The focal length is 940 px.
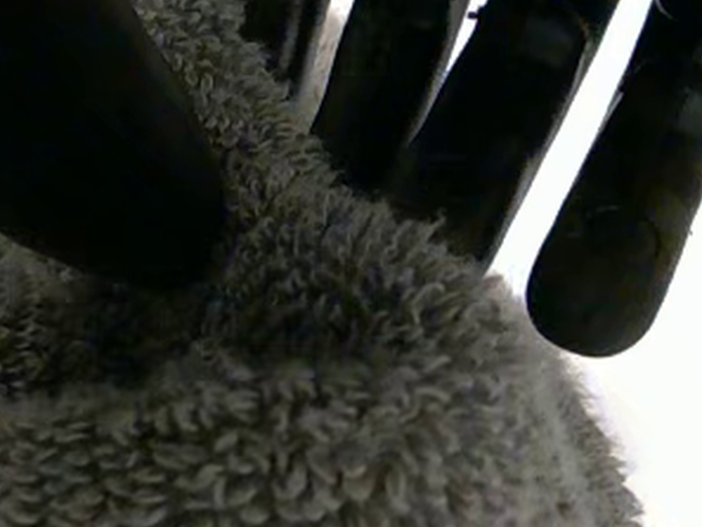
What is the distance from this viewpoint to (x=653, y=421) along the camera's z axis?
0.690 ft

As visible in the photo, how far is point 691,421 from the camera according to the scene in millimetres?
215

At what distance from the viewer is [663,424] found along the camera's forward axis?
210 mm

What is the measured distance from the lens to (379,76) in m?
0.146

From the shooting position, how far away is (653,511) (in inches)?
7.31

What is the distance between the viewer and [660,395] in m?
0.219
